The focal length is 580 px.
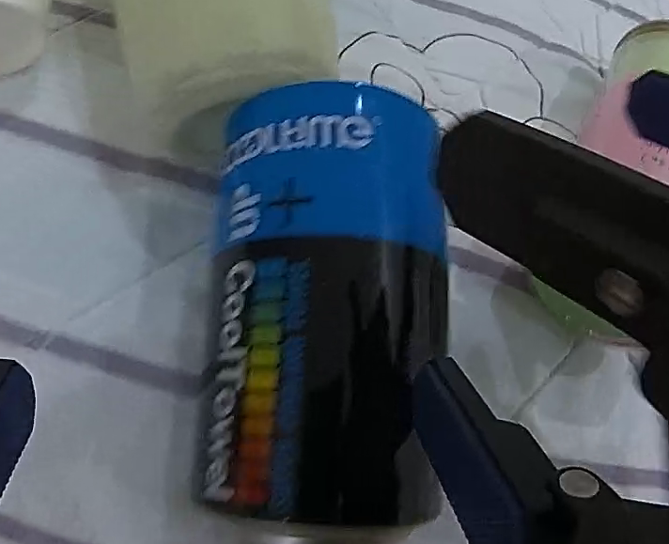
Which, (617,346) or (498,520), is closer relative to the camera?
(498,520)

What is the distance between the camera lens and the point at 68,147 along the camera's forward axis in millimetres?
179

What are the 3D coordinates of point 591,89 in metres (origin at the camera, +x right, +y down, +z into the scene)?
(0.130, -0.084, 0.256)

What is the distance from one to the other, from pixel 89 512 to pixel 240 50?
0.454 feet

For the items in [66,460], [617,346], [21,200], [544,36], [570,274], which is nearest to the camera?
[570,274]

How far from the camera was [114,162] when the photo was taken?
0.183m

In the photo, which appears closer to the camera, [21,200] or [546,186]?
[546,186]

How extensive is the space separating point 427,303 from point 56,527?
120mm

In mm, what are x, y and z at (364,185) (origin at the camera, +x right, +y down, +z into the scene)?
(7, -20, 135)

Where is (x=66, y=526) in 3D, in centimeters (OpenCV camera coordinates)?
(-7.3, 7.6, 14.3)

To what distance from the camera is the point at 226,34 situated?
149 mm

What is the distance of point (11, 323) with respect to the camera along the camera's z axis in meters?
0.157

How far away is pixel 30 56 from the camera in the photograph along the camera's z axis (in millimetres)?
175

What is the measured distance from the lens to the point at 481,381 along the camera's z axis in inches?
7.57

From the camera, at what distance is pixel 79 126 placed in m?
0.183

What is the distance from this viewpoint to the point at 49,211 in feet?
0.562

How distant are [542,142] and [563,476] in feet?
0.168

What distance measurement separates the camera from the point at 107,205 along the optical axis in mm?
177

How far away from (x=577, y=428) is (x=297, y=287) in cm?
13.1

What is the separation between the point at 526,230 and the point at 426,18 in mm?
195

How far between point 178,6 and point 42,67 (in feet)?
0.244

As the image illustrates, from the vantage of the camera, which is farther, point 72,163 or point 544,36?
point 544,36

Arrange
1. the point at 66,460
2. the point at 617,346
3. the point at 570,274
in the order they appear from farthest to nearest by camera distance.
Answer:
the point at 617,346
the point at 66,460
the point at 570,274
